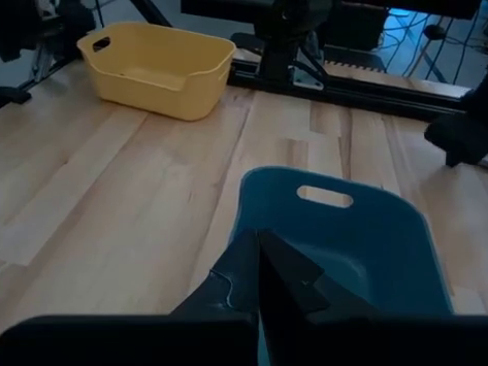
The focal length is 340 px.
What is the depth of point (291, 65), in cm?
55.3
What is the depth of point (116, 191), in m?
0.359
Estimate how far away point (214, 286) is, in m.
0.069
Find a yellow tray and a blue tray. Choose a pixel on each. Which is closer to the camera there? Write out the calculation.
Yellow tray: at (159, 70), depth ≈ 55.7 cm
Blue tray: at (365, 240), depth ≈ 29.7 cm
Depths: 29.7 < 55.7
Closer to the camera: blue tray
